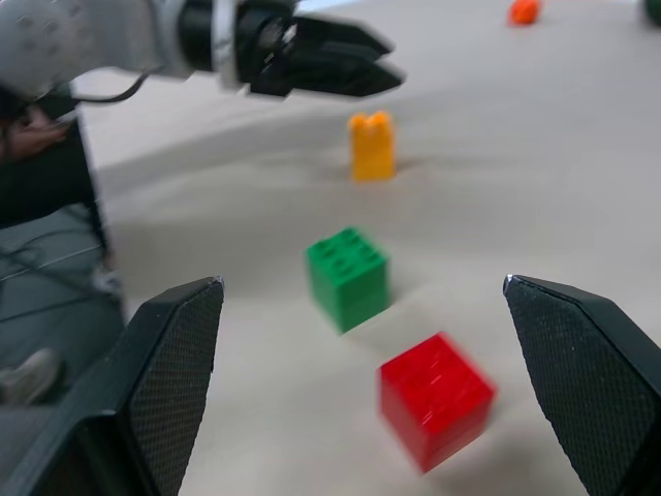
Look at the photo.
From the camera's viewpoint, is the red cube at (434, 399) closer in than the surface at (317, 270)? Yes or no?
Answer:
Yes
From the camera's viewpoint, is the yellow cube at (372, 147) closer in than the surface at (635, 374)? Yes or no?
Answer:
No
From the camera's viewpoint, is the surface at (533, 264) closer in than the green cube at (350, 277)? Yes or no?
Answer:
No
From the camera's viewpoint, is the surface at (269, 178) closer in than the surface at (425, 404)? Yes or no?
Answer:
No
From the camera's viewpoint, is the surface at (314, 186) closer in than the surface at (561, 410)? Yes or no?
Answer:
No
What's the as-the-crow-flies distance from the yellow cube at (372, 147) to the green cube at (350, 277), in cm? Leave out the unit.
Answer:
13.6
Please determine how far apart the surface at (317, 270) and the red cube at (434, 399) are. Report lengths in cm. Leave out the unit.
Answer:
8.1
